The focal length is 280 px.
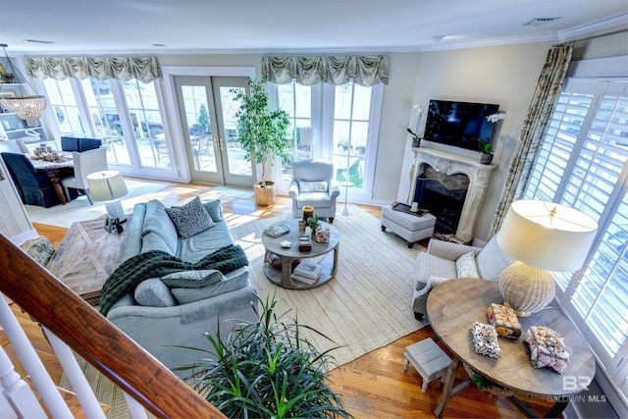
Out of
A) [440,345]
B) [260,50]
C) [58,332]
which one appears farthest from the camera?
[260,50]

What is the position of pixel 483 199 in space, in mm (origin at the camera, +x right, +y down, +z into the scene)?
(2201, -128, 3689)

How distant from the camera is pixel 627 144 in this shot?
1858 mm

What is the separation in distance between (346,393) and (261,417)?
4.01 ft

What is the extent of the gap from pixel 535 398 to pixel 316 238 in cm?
219

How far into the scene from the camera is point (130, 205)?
16.5ft

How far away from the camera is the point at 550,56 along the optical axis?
2.70 meters

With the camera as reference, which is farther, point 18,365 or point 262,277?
point 262,277

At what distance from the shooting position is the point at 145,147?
600cm

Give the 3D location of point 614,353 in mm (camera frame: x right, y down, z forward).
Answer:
(1790, 858, 1688)

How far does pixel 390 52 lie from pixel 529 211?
10.8ft

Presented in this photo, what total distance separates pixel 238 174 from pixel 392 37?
3.78 metres

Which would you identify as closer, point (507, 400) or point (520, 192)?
point (507, 400)

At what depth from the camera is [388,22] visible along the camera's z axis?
2.23 metres

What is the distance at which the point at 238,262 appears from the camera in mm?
2529

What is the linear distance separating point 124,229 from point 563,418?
4109 millimetres

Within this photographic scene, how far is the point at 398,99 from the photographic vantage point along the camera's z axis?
439 cm

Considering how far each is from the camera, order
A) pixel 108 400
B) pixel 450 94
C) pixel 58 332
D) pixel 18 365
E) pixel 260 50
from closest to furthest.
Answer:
1. pixel 58 332
2. pixel 18 365
3. pixel 108 400
4. pixel 450 94
5. pixel 260 50

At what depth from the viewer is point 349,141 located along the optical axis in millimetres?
4910

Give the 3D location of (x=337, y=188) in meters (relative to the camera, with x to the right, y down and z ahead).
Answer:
(0.35, -0.32, 4.35)

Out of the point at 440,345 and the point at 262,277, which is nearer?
the point at 440,345

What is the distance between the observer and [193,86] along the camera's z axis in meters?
5.23

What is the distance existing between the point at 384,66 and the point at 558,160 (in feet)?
8.53
